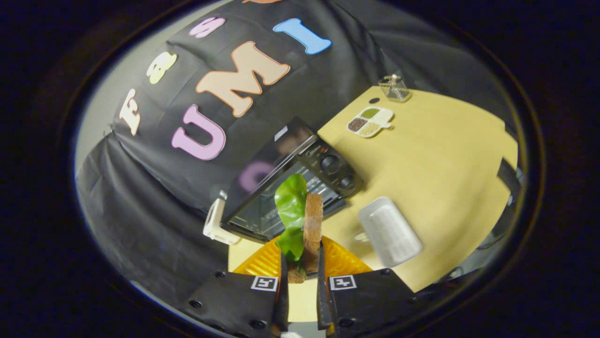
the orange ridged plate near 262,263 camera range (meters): 0.089
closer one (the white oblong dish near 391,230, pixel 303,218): pixel 303,218
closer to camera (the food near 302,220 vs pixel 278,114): food near 302,220
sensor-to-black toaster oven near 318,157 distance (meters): 0.279
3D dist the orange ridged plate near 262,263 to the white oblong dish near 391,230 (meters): 0.249
